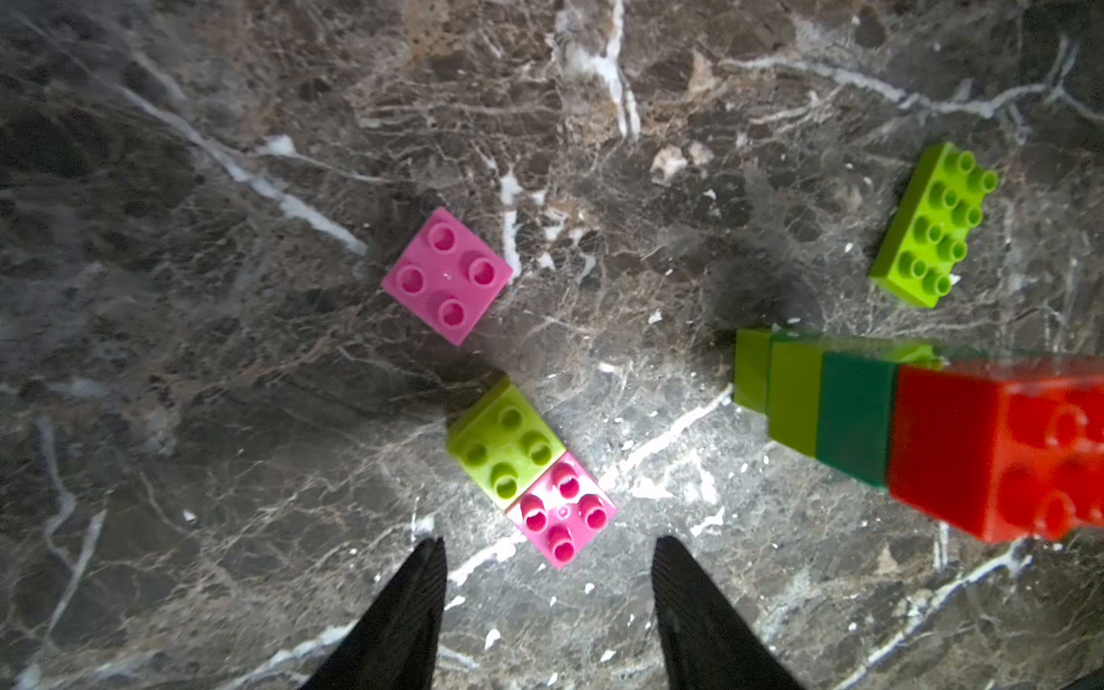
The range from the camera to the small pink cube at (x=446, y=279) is 13cm.
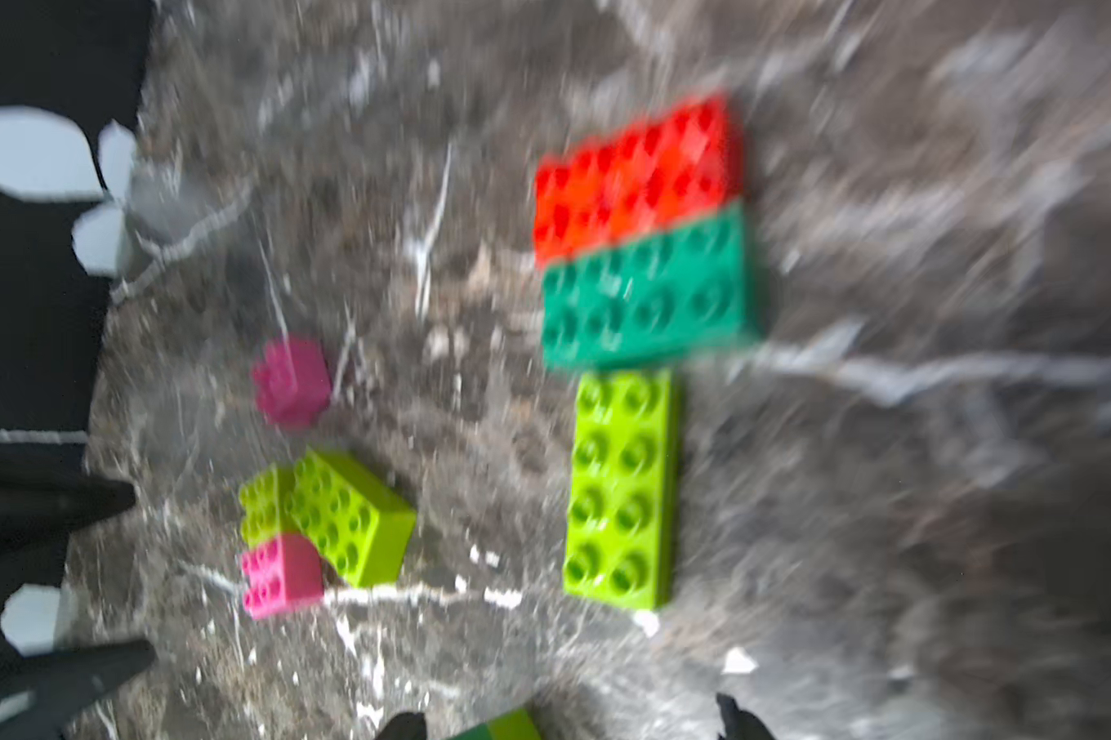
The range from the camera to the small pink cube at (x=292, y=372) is 27cm.
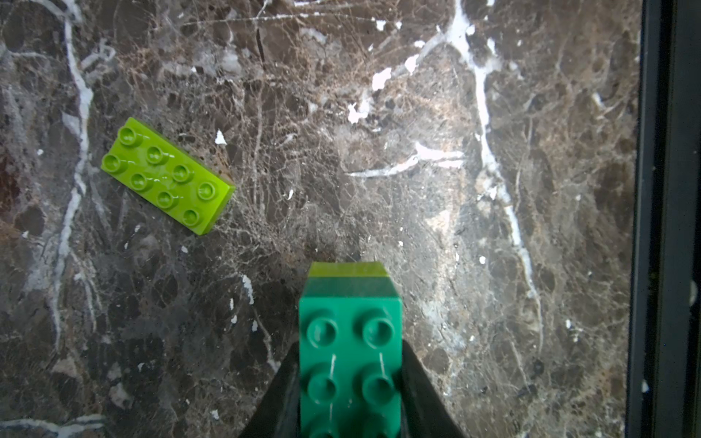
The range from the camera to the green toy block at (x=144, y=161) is 13cm.
